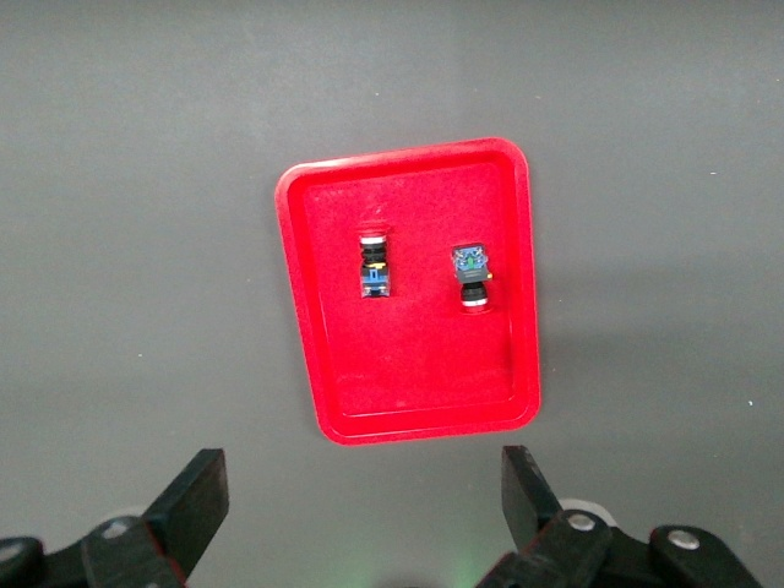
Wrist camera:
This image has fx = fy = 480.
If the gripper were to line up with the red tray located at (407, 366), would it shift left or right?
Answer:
right
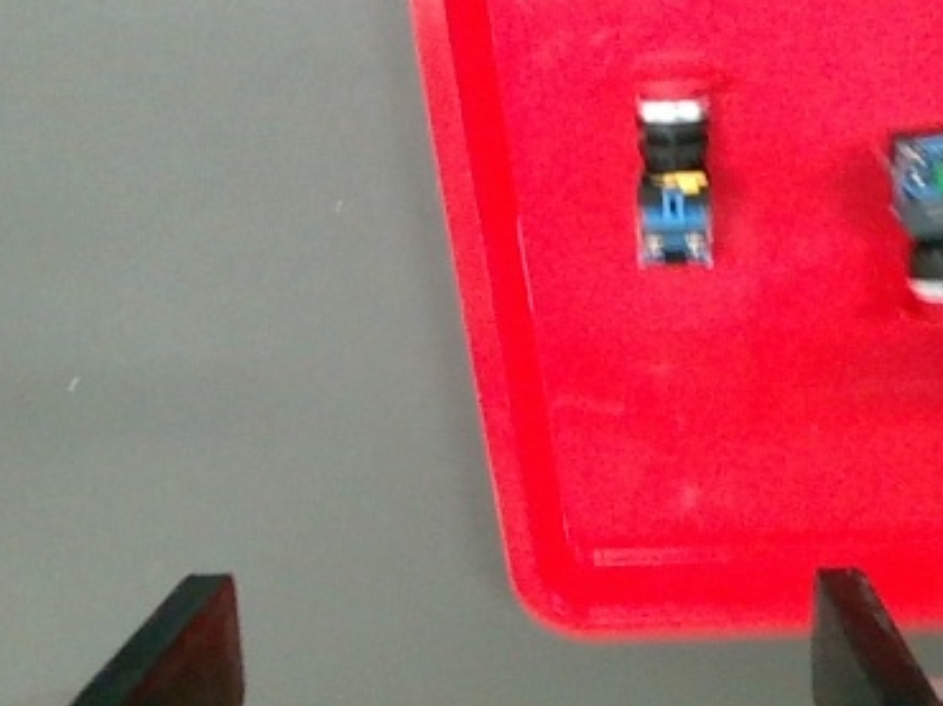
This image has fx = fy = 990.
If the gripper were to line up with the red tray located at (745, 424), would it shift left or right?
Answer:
right
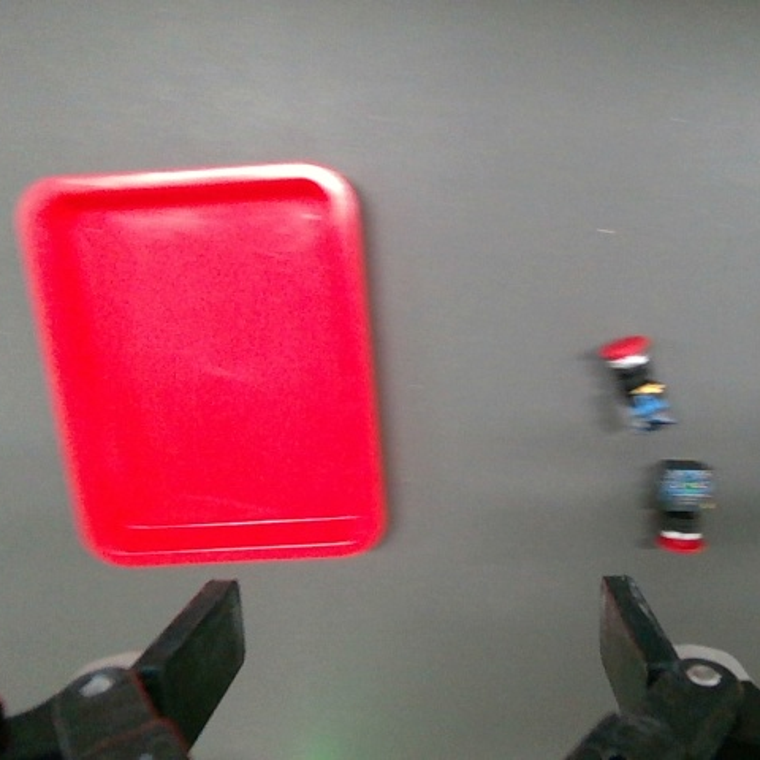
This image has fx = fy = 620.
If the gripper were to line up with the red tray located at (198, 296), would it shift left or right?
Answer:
left
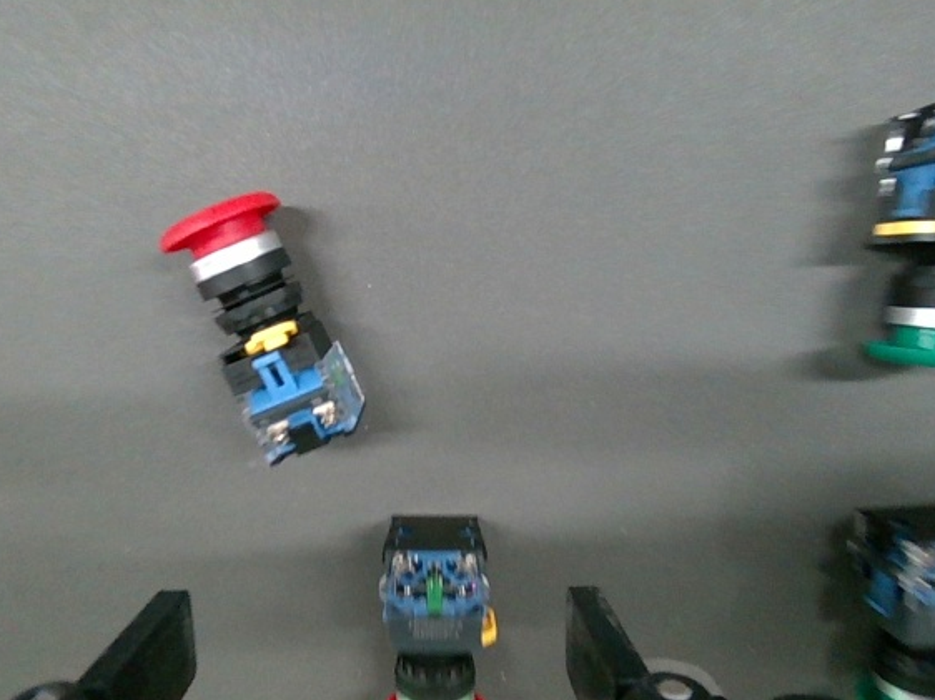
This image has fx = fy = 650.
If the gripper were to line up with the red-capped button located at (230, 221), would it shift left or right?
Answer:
left
